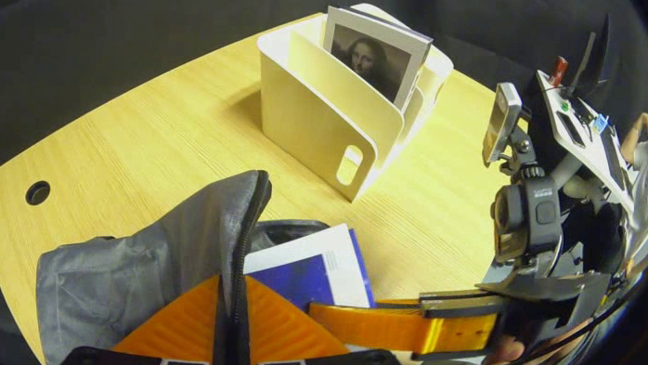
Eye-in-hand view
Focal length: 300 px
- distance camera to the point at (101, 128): 44 cm.
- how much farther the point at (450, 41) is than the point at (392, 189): 46 cm.
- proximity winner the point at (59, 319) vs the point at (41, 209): The point at (59, 319).
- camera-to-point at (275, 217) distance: 43 cm.
